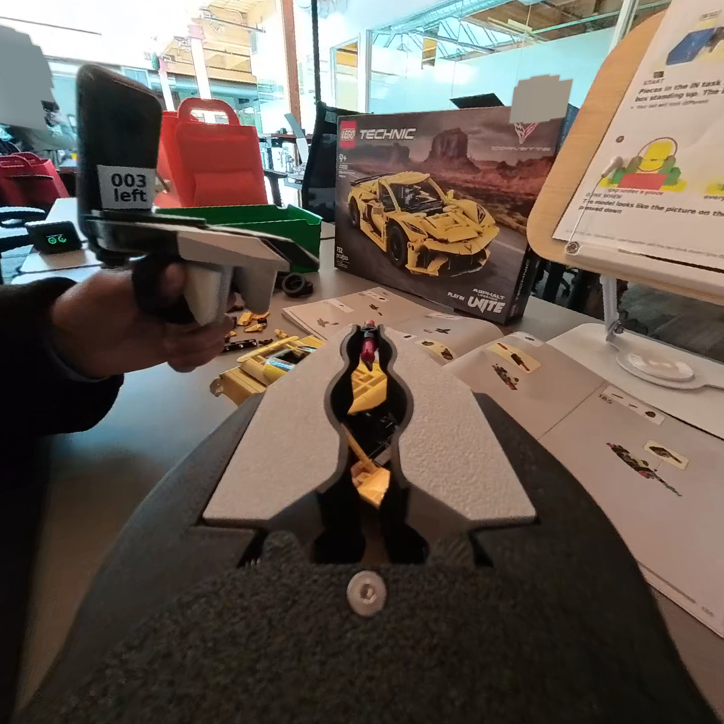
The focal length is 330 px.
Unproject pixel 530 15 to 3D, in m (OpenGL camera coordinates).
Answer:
(1.847, 3.773, -3.592)

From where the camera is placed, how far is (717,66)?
0.273 meters

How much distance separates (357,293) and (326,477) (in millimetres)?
526

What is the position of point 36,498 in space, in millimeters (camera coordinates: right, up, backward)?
(-221, -94, -235)

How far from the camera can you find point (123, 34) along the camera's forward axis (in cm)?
441.3

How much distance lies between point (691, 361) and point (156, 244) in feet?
1.857

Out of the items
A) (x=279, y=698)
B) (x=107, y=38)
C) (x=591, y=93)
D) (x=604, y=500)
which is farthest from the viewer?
(x=107, y=38)

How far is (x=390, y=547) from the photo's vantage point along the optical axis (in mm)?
207

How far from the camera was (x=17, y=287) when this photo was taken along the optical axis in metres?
0.247

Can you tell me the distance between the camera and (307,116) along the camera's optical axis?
4931 mm

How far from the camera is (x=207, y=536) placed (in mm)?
62

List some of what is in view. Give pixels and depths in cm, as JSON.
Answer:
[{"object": "small red plastic pin", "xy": [367, 346], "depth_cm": 13.5}]

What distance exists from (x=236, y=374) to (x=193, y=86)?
673.8cm

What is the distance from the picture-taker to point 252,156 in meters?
1.075

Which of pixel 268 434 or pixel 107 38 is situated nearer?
pixel 268 434

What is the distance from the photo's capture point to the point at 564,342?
0.436 m

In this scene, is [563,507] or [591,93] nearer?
[563,507]

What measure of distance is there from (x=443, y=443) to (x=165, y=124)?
1.201m
